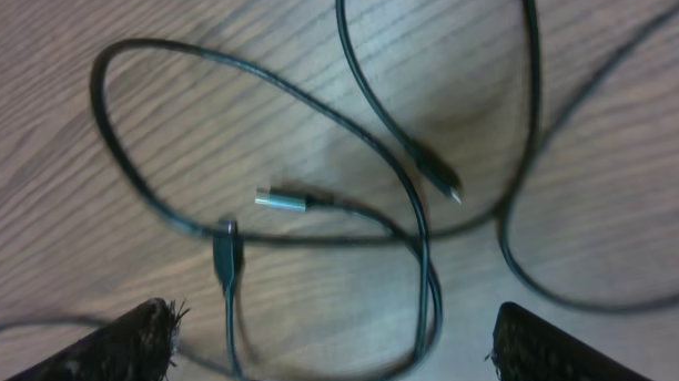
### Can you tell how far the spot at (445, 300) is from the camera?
21.6cm or so.

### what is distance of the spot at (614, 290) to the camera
The camera is 19.7cm from the spot at (614, 290).

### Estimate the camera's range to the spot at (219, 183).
Roughly 22.1cm from the viewpoint.

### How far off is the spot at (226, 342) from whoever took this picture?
25.3cm.

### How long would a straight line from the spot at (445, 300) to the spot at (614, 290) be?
My estimate is 9.1cm.

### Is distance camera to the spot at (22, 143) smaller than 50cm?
Yes.

